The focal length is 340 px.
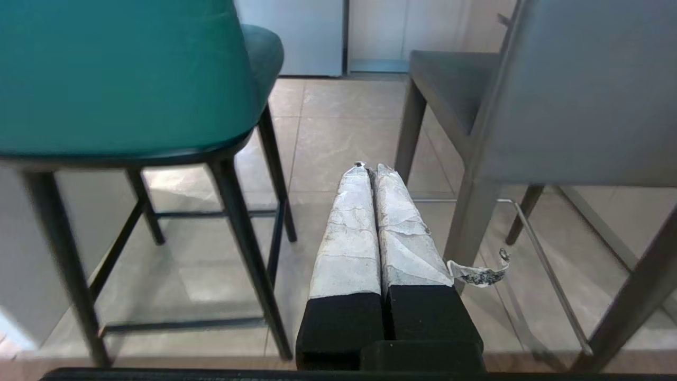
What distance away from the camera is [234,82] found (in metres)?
0.40

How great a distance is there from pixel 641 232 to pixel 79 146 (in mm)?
1189

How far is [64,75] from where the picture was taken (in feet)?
1.09

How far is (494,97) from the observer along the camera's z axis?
0.36 m

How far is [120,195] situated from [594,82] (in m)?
1.17

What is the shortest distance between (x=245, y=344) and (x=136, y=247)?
1.559 feet

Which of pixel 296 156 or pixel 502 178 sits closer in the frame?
pixel 502 178

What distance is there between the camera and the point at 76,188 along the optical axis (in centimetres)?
85.8

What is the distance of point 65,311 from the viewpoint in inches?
32.67

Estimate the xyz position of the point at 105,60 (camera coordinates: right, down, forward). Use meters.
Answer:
(-0.226, -0.130, 0.325)

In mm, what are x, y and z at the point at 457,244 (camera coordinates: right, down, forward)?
(166, 69, 488)

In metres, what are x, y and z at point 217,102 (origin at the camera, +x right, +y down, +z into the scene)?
(-0.142, -0.107, 0.396)

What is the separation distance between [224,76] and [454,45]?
198.3 centimetres

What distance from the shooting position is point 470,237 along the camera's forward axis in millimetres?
475

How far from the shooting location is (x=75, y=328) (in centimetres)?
80.2

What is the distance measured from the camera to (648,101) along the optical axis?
0.35m

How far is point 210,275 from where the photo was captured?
934mm

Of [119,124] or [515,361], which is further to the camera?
[515,361]

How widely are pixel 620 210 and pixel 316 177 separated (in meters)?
0.94

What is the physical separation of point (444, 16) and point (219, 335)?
6.413 feet

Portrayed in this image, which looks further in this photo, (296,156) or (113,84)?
(296,156)

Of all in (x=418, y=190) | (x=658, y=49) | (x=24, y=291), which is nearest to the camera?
(x=658, y=49)

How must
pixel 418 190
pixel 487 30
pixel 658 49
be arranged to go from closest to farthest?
pixel 658 49 → pixel 418 190 → pixel 487 30
